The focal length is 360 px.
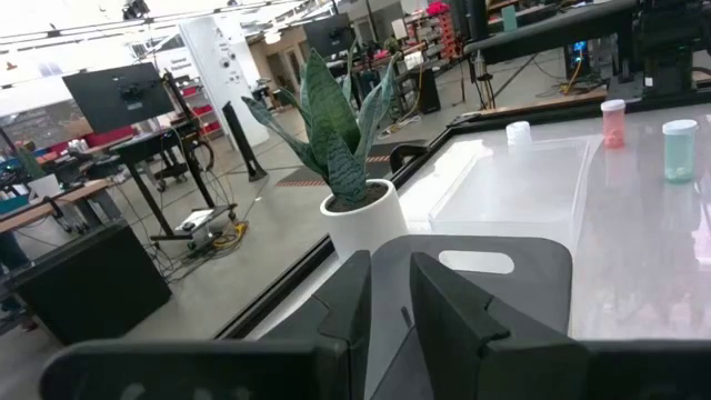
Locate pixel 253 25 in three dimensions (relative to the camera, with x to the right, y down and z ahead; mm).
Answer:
(-1206, -2050, 4110)

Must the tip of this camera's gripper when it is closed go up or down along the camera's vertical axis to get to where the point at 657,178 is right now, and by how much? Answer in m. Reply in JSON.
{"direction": "up", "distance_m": 0.041}

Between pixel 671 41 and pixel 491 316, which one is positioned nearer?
pixel 491 316

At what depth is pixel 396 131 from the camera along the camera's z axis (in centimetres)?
326.0

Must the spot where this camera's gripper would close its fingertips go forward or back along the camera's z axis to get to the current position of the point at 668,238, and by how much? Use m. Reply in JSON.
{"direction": "forward", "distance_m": 0.148}

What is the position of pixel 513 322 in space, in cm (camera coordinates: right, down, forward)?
(2.8, 2.1, 6.4)

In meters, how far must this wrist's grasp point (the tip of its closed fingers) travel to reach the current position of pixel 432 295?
0.029

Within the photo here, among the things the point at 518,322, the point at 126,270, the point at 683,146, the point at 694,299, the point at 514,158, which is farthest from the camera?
the point at 126,270

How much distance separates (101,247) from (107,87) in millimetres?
1062

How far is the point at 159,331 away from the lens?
188.5 centimetres

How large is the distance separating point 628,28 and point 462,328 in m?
0.754

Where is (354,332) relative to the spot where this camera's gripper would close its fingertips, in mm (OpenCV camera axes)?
(-11, 3, -47)

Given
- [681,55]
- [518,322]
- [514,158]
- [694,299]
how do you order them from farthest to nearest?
[681,55], [514,158], [694,299], [518,322]

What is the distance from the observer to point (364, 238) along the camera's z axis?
407 mm

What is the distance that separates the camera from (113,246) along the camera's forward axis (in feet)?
6.492

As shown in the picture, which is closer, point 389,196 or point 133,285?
point 389,196

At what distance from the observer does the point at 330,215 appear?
397mm

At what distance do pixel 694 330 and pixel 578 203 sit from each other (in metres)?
0.146

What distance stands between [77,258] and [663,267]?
2.342 metres

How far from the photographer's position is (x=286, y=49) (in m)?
4.289

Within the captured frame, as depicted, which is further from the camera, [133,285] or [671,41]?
[133,285]

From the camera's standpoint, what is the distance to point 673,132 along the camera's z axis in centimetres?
31.1

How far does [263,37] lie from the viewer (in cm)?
421.6

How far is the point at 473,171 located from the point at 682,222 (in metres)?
0.220

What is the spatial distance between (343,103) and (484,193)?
0.607ft

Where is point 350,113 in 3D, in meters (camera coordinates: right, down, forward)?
(-0.008, -0.090, 0.364)

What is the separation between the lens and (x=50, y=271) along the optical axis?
1.781 m
